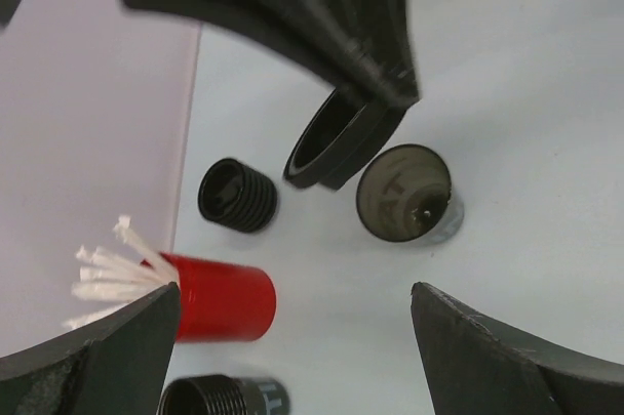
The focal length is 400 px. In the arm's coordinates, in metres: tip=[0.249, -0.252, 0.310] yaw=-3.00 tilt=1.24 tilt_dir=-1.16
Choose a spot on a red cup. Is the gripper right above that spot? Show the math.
Red cup: at (228, 299)
Going straight down, the gripper lands at: (489, 331)
Error right in the image ~ -0.260 m
Error up in the image ~ 0.045 m
Image right, in the arm's axes = (cos(yaw), sin(yaw)) = (cos(-3.00), sin(-3.00)) = (-0.990, -0.141)
Image up, in the arm's axes = (-sin(yaw), cos(yaw)) = (0.141, -0.990)
Move = error right * image right + error up * image up = -0.260 * (-0.990, -0.141) + 0.045 * (0.141, -0.990) = (0.264, -0.008) m
Target = tip + move = (0.249, -0.252) + (0.264, -0.008) = (0.513, -0.260) m
Length of the move = sqrt(0.264**2 + (-0.008)**2) = 0.264 m
Lined up (within 0.02 m)? 0.264 >= 0.02, so no
